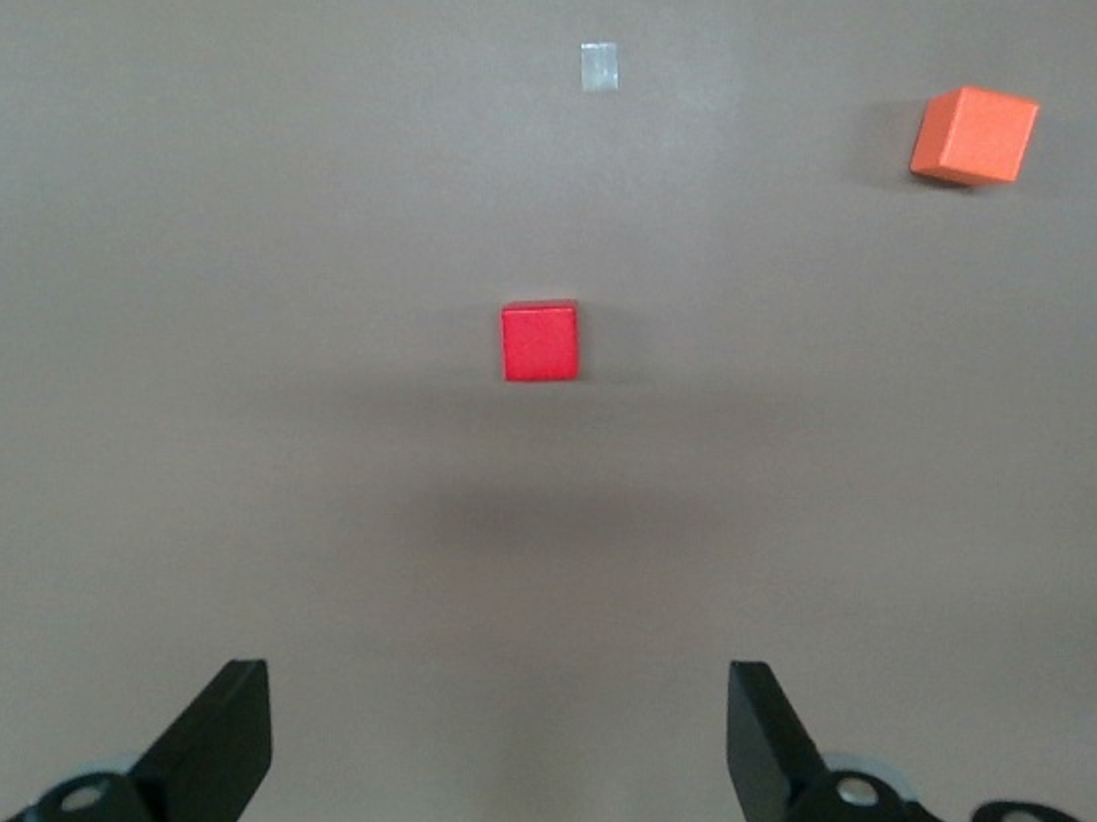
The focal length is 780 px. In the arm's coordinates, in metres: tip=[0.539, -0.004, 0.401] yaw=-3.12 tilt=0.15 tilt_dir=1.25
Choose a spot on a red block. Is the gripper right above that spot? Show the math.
Red block: at (540, 327)
Where the gripper would land: (561, 357)
Error right in the image ≈ -0.014 m
Error up in the image ≈ 0.019 m
Image right, in the arm's axes = (cos(yaw), sin(yaw)) = (cos(-3.12), sin(-3.12)) = (-1.000, -0.022)
Image up, in the arm's axes = (-sin(yaw), cos(yaw)) = (0.022, -1.000)
Move = error right × image right + error up × image up = -0.014 × (-1.000, -0.022) + 0.019 × (0.022, -1.000) = (0.014, -0.019) m
Goal = tip + move = (0.539, -0.004) + (0.014, -0.019) = (0.553, -0.023) m
Distance to move = √(0.014² + (-0.019)²) = 0.024 m
Lined up (within 0.02 m)? 0.024 ≥ 0.02, so no
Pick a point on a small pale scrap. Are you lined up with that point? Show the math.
Small pale scrap: at (598, 57)
Where the gripper would land: (561, 357)
Error right in the image ≈ 0.025 m
Error up in the image ≈ 0.193 m
Image right, in the arm's axes = (cos(yaw), sin(yaw)) = (cos(-3.12), sin(-3.12)) = (-1.000, -0.022)
Image up, in the arm's axes = (-sin(yaw), cos(yaw)) = (0.022, -1.000)
Move = error right × image right + error up × image up = 0.025 × (-1.000, -0.022) + 0.193 × (0.022, -1.000) = (-0.021, -0.194) m
Goal = tip + move = (0.539, -0.004) + (-0.021, -0.194) = (0.518, -0.198) m
Distance to move = √((-0.021)² + (-0.194)²) = 0.195 m
Lined up (within 0.02 m)? 0.195 ≥ 0.02, so no
